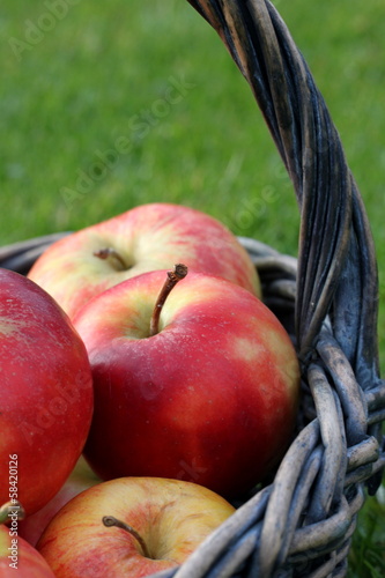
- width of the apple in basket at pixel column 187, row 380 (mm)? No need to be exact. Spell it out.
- Seventy-nine millimetres.
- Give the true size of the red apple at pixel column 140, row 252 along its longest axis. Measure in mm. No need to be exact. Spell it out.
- Eighty millimetres.
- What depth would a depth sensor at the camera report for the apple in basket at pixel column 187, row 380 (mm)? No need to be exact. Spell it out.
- Three hundred ninety-two millimetres.
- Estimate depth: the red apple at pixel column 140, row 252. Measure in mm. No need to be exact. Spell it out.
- Four hundred seventy-eight millimetres.
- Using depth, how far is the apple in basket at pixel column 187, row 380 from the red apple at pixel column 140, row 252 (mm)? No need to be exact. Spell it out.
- Ninety-eight millimetres.
